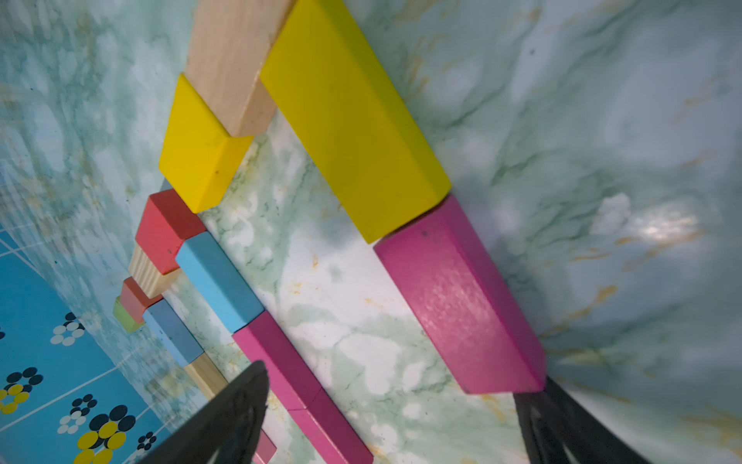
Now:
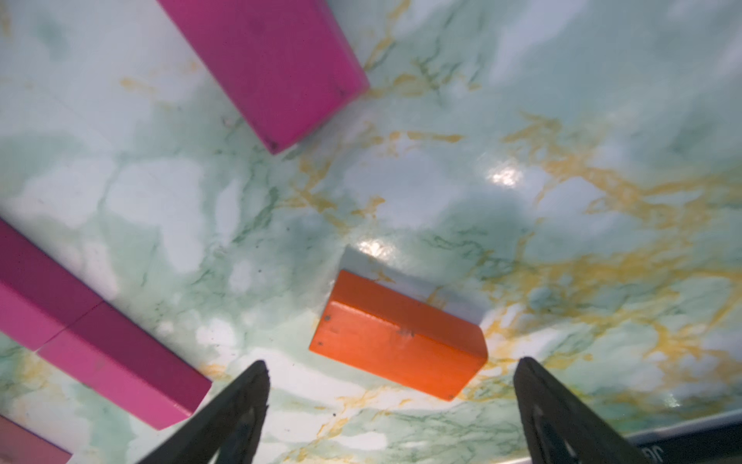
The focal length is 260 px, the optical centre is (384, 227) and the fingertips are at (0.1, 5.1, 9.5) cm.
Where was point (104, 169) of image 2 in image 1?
[342, 331]
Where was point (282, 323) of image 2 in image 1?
[435, 448]
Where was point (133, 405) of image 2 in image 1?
[319, 447]
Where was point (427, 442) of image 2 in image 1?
out of view
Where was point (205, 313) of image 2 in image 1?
[380, 418]
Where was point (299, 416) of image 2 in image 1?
out of view
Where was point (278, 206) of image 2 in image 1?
[449, 385]
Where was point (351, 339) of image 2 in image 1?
out of view
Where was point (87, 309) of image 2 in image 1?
[315, 393]
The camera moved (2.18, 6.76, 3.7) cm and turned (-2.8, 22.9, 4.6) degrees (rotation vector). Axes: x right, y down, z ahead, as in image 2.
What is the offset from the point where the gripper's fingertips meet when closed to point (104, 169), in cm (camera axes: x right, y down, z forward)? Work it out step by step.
In image 1: (342, 331)
Lens distortion: small
Corrected for the turn = (342, 331) rotated by (2.8, -22.9, -4.6) degrees = (233, 339)
Disparity in y = 339 - 169 = 170 px
Pixels from centre = 339 - 227 = 112 px
Depth = (focal length * move down - pixels from centre * move ahead) / disparity = (260 * 6.76 - 112 * 3.7) / 170 = (1757.6 - 414.4) / 170 = 1343.2 / 170 = 7.9 cm
Right of the camera ~ -8.6 cm
Down from the camera ~ -1.6 cm
From the fingertips = (right, down, depth) - fingertips = (-8.6, -1.6, 7.9) - (0.1, 5.1, 9.5) = (-8.7, -6.7, -1.6) cm
Between the fingers? no
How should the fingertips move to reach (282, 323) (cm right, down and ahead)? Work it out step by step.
In image 1: (435, 448)
Lens distortion: small, but non-square pixels can throw off triangulation
Depth ~ 11.2 cm
Right of the camera ~ -4.4 cm
Down from the camera ~ 3.9 cm
From the fingertips = (right, down, depth) - fingertips = (-4.4, 3.9, 11.2) - (0.1, 5.1, 9.5) = (-4.5, -1.2, 1.7) cm
Between the fingers? no
